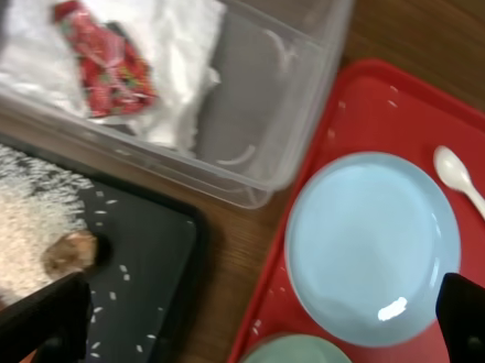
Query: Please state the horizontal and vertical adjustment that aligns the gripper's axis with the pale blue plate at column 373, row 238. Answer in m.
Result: right by 0.108, down by 0.155
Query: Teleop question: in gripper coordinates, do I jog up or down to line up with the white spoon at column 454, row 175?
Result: down
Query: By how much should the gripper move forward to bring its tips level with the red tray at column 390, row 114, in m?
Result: 0.302
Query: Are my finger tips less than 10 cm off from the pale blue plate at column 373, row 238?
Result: no
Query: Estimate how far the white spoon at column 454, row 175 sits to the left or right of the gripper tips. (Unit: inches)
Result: right by 7.9
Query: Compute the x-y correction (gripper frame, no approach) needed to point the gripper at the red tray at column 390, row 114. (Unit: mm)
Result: right by 133, down by 49
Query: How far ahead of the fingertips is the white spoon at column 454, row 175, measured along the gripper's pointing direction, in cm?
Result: 27.0
